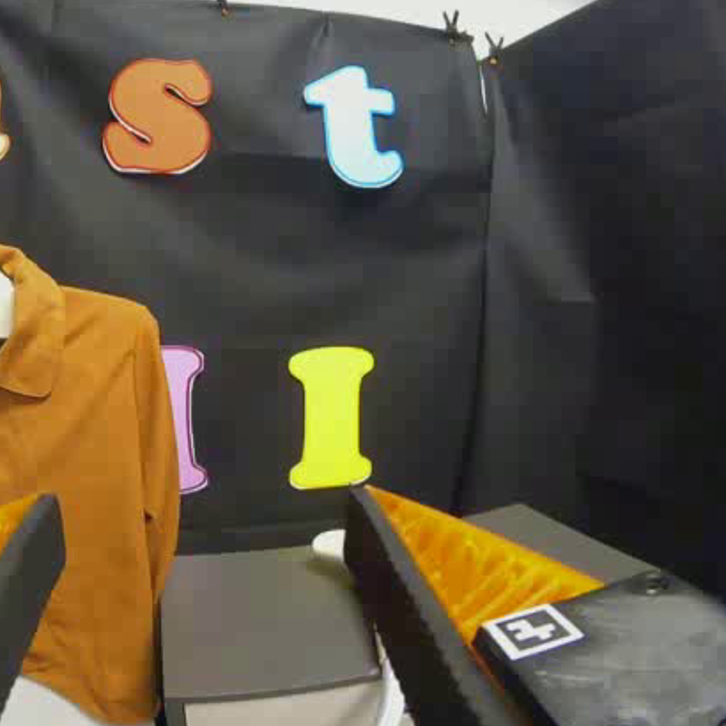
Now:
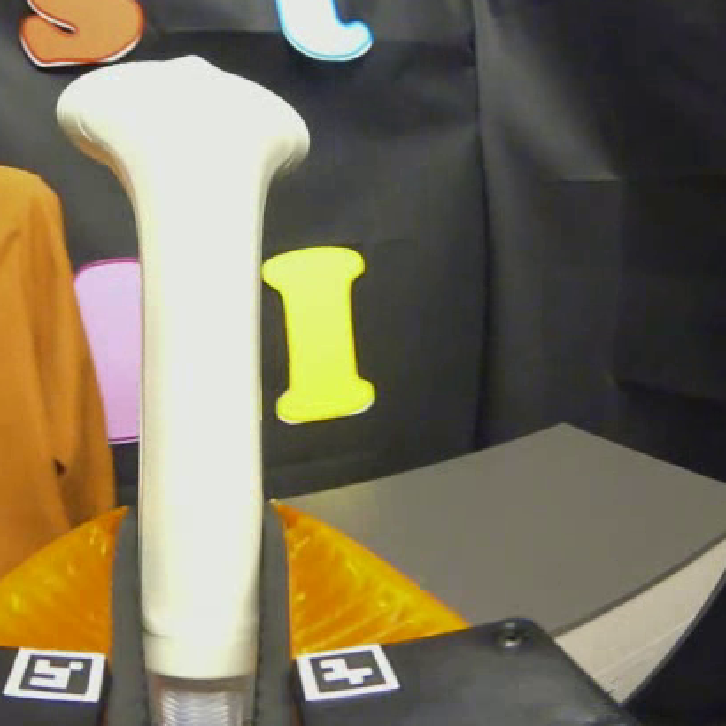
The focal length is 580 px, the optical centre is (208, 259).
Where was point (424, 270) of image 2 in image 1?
[423, 369]
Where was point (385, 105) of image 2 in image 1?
[407, 223]
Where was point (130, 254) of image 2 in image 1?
[183, 343]
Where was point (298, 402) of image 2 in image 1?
[307, 472]
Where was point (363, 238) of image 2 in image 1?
[376, 339]
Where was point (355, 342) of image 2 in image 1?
[359, 426]
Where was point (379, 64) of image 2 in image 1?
[406, 188]
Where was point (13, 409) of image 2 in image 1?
[119, 477]
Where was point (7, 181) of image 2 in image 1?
[124, 310]
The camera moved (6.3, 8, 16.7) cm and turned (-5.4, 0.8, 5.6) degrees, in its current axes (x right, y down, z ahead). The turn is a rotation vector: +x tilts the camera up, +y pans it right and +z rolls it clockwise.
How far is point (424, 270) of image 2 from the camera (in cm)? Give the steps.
Same point in image 1: (423, 369)
Lens distortion: too large to triangulate
Depth by eye ≈ 92.3 cm
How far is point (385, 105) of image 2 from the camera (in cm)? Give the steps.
Same point in image 1: (407, 223)
Lens distortion: too large to triangulate
Depth by eye ≈ 91.1 cm
